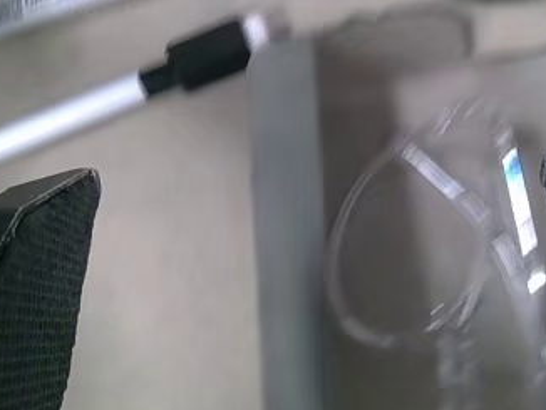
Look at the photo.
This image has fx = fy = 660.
[request] Say the depth of the surface at (533, 34). (Unit: mm)
[reply] 165 mm
[request] Depth to the surface at (426, 369), please. (Unit: mm)
[reply] 140 mm
[request] Looking at this photo, what's the depth of the surface at (277, 328) in mm?
[reply] 121 mm
[request] Give the depth of the surface at (37, 149) relative to the camera. (Unit: mm)
[reply] 199 mm
[request] Find the depth of the surface at (196, 123). (Unit: mm)
[reply] 189 mm
[request] Straight-line distance, the surface at (37, 149) to the surface at (426, 369) in mm?
[reply] 129 mm
[request] Which is the more faraway one, the surface at (530, 335) or the surface at (183, 44)?
[reply] the surface at (183, 44)
